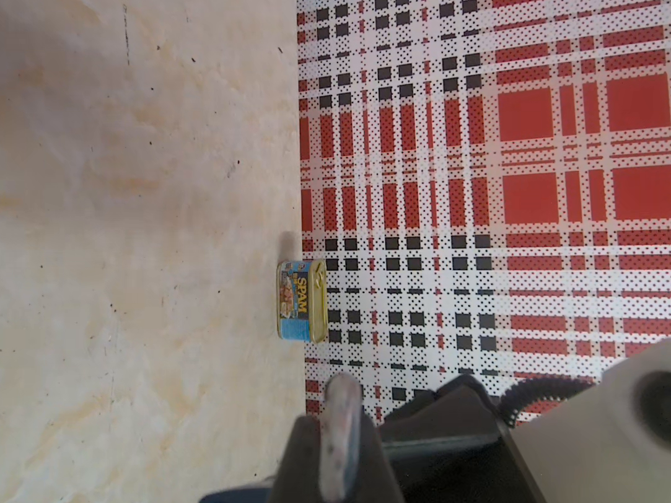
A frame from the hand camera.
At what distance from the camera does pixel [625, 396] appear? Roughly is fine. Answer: 14 cm
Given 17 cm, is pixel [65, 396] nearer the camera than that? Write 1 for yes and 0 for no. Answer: 0
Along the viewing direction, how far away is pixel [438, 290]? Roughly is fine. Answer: 65 cm
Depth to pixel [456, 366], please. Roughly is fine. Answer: 65 cm
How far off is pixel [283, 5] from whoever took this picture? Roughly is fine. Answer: 57 cm
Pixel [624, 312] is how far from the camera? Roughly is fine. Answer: 58 cm
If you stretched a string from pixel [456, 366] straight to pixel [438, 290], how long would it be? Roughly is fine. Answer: 11 cm
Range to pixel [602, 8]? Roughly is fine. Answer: 56 cm
